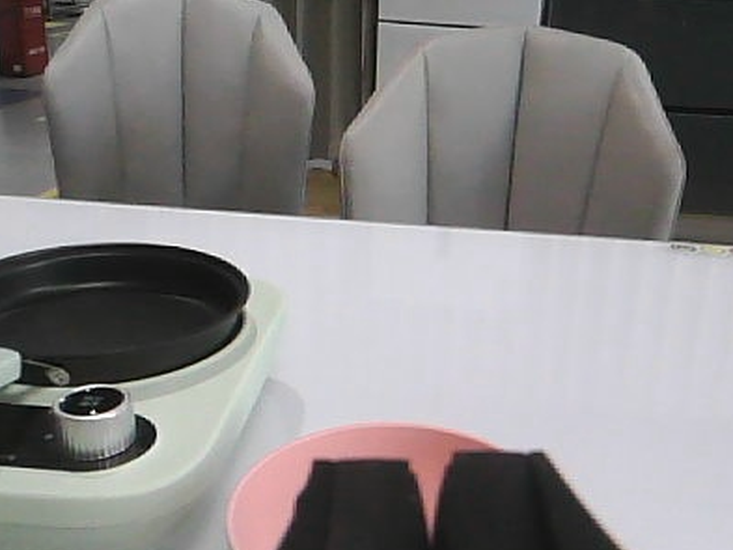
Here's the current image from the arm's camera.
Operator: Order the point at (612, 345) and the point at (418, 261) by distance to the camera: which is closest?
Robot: The point at (612, 345)
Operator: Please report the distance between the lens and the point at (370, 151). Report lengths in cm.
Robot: Roughly 128.1 centimetres
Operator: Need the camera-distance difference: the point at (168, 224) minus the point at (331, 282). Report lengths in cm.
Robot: Roughly 13.2 centimetres
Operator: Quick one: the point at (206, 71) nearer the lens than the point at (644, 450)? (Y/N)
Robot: N
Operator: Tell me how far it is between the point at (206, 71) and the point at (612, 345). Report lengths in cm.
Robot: Roughly 129.1 centimetres
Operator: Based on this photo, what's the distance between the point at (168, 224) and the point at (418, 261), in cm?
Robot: Roughly 24.9 centimetres
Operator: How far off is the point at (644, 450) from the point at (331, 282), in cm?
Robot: Roughly 31.7 centimetres
